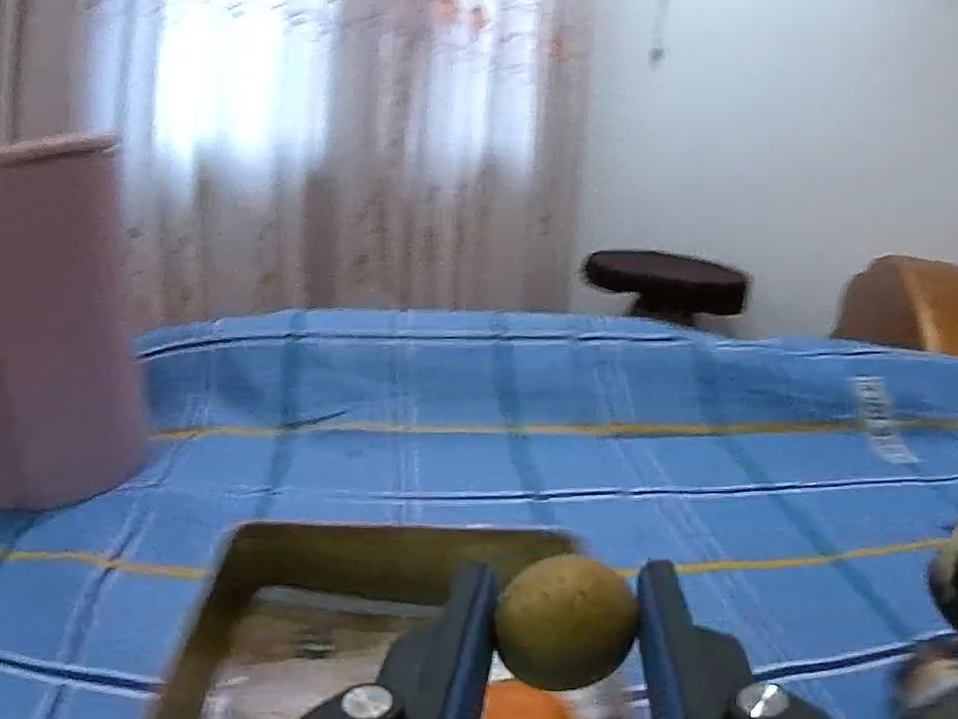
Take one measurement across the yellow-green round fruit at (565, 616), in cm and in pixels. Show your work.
Physical size ≈ 2.4 cm
Endpoints: (553, 557), (580, 688)
Size in pixels = √((580 - 553)² + (688 - 557)²) = 134 px
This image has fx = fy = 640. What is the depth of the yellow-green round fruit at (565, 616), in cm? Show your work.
Depth = focal length · physical size / size in pixels = 640 · 2.4 / 134 = 11.5 cm
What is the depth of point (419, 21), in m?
1.366
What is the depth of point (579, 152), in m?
2.472
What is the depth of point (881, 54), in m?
2.014
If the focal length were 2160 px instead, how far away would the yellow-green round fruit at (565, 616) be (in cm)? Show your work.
Depth = focal length · physical size / size in pixels = 2160 · 2.4 / 134 = 38.7 cm
